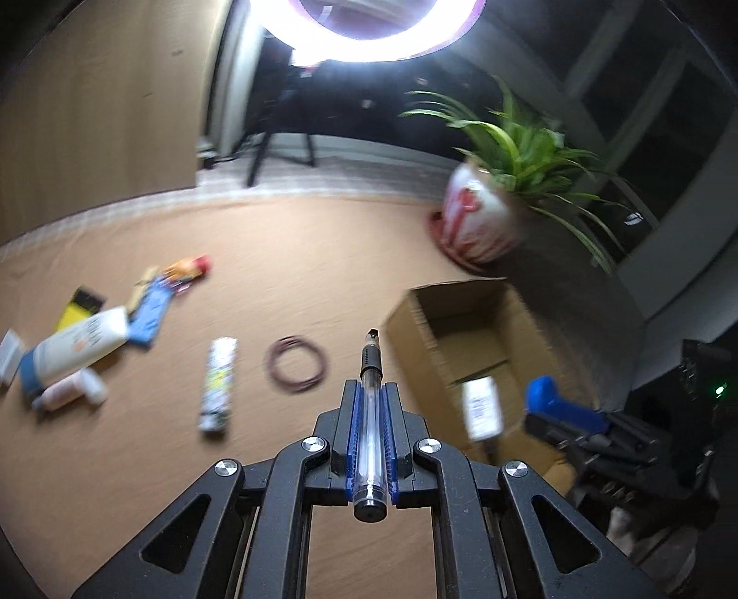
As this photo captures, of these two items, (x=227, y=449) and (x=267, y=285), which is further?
(x=267, y=285)

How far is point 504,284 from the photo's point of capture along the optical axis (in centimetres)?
33.7

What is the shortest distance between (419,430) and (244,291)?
240 millimetres

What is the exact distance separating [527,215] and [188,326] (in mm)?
422

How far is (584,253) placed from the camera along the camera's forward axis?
877 millimetres

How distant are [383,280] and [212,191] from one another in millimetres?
281

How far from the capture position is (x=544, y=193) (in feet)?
1.034

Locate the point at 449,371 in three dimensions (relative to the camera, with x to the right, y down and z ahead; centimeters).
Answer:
(8.7, 6.3, 29.9)

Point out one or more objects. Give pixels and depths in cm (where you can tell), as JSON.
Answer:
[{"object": "open cardboard box", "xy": [466, 350], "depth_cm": 32.5}, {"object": "white lotion tube", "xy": [74, 350]}, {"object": "pink bottle", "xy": [69, 392]}, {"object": "clear pen", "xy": [369, 415]}, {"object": "blue packet", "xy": [150, 318], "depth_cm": 20.8}, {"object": "patterned tube", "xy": [217, 383], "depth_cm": 20.4}]

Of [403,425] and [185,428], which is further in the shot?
[185,428]

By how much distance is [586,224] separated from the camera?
1.182 m

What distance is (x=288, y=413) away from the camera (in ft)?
0.735

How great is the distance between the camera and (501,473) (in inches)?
2.62

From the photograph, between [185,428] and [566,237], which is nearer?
[185,428]

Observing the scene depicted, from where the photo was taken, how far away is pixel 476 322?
1.179ft

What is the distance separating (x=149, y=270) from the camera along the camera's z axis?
0.730 feet

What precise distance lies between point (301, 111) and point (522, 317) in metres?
0.445

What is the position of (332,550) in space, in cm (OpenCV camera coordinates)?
(-3.0, 18.9, 16.7)
